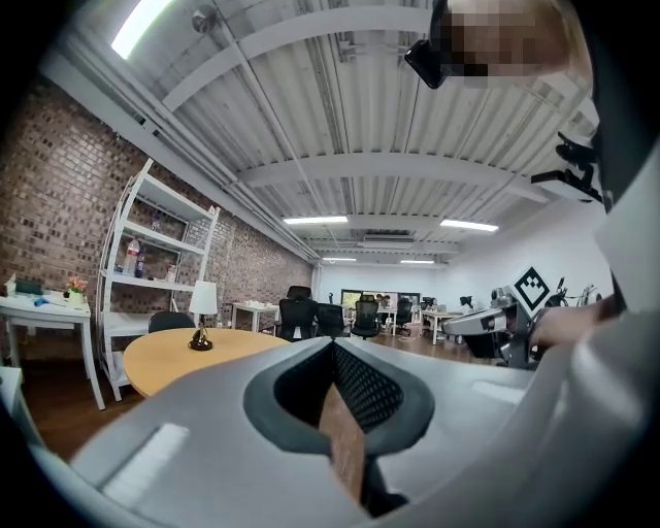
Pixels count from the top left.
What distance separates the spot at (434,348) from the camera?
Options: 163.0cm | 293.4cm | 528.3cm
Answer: 293.4cm
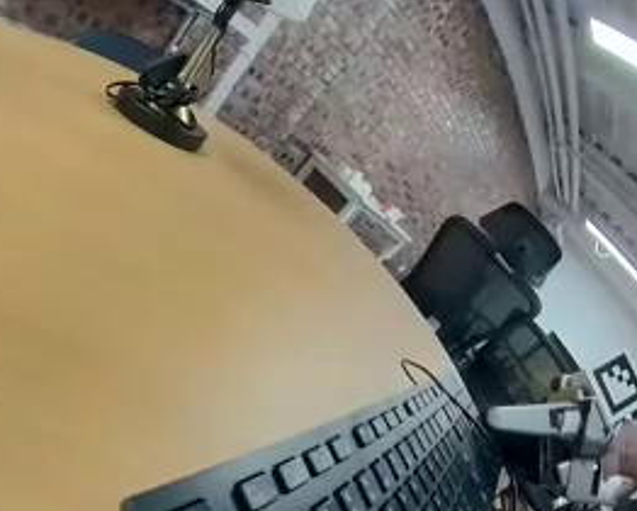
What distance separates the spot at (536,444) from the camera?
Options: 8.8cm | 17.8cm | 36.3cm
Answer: 36.3cm
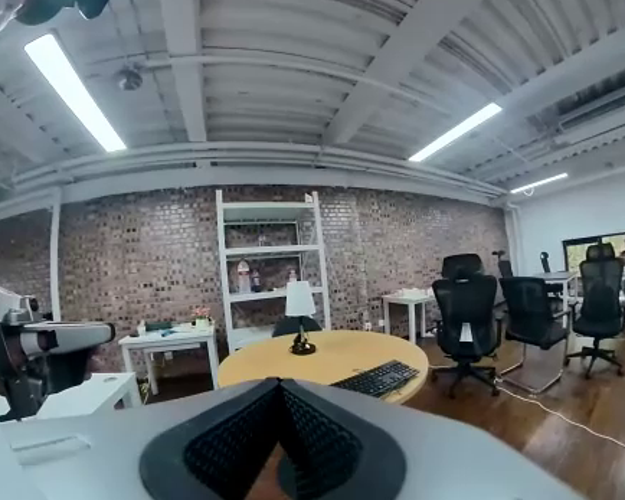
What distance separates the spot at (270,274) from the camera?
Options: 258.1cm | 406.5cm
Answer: 258.1cm
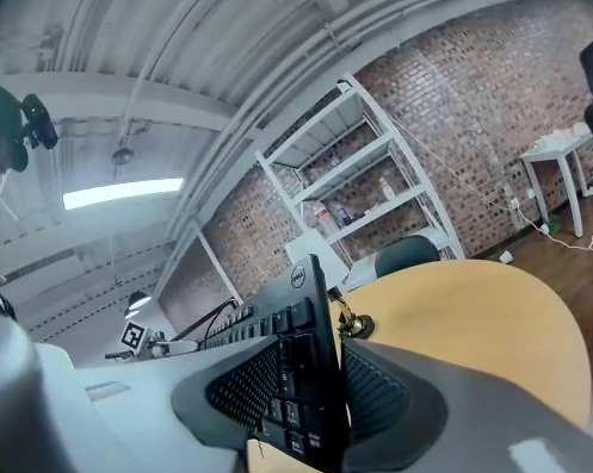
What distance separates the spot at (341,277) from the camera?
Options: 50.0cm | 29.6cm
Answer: 50.0cm
